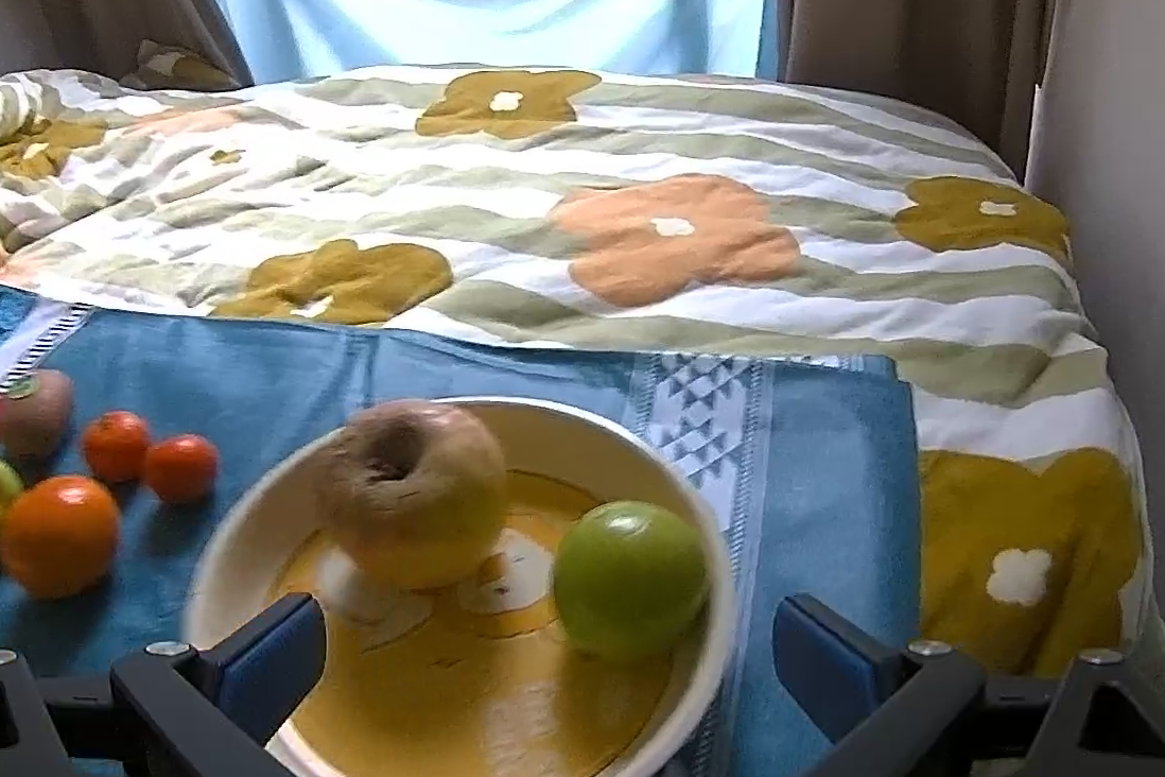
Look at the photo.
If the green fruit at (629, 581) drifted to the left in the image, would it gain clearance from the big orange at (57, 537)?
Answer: No
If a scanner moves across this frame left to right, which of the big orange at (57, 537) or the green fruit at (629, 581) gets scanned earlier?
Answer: The big orange
